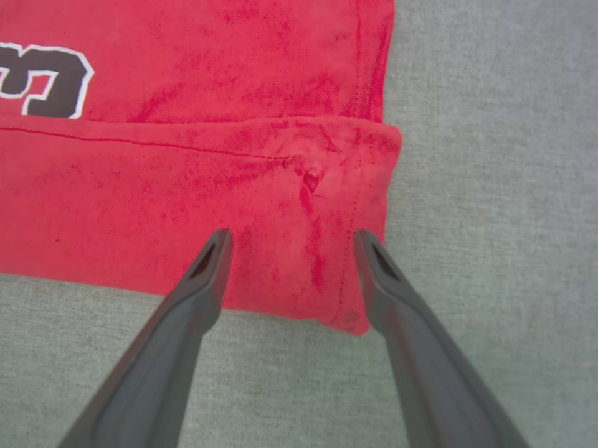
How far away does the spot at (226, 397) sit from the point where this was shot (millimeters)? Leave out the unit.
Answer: 131
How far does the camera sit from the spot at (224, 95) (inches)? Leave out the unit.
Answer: 5.5
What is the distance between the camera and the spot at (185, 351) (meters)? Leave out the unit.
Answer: 0.069
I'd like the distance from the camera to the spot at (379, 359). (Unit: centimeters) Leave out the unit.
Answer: 13.3
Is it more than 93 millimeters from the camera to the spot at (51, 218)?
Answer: yes
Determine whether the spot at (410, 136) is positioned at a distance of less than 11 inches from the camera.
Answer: yes
